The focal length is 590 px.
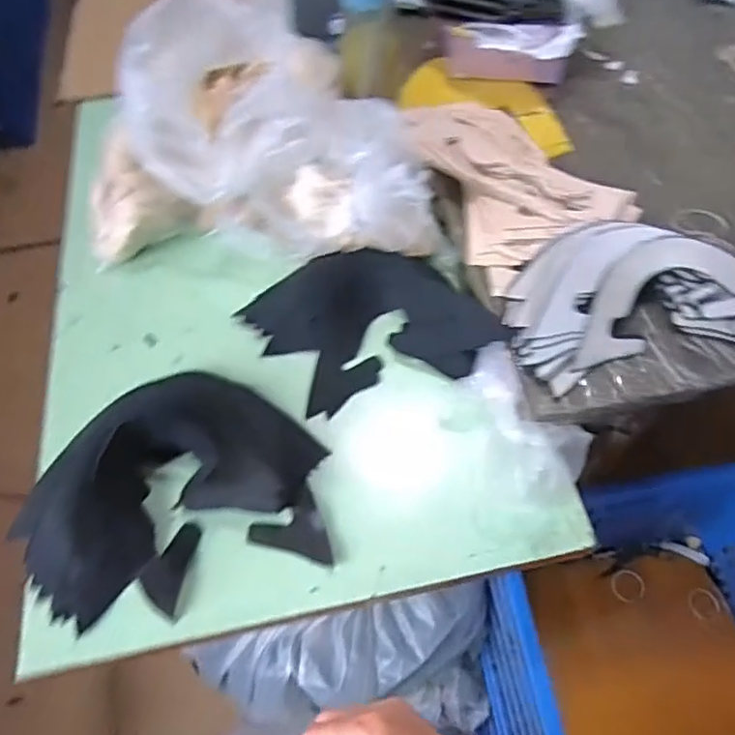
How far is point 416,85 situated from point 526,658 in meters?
0.769

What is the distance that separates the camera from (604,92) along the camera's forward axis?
0.858 metres

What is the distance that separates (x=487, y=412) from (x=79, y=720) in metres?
1.552

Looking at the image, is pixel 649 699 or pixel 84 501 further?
pixel 649 699

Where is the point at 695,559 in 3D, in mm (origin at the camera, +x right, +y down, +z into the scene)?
(527, 308, 947)

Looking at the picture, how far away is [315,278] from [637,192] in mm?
430

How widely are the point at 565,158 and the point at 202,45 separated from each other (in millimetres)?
478

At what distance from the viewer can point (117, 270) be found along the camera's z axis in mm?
737

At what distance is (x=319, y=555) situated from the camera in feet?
1.794

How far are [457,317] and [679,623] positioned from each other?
621 millimetres

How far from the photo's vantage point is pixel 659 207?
0.738 metres

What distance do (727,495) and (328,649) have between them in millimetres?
620

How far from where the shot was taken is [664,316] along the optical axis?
0.631 m

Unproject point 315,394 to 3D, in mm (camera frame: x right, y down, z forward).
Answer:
(-56, 29, 649)

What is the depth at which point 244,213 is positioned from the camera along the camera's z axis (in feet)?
2.295

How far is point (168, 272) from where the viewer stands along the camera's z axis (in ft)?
2.424

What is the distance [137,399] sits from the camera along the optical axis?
605 millimetres

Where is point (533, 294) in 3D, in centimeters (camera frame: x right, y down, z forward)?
(17.2, -7.6, 60.5)

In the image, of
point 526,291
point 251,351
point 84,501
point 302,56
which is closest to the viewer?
point 84,501

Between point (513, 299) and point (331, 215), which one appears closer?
point (513, 299)

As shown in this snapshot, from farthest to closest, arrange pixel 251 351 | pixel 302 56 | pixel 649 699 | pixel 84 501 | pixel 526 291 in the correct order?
pixel 649 699, pixel 302 56, pixel 251 351, pixel 526 291, pixel 84 501

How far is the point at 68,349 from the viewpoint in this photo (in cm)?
67.8

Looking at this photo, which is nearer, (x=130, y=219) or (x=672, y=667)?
(x=130, y=219)
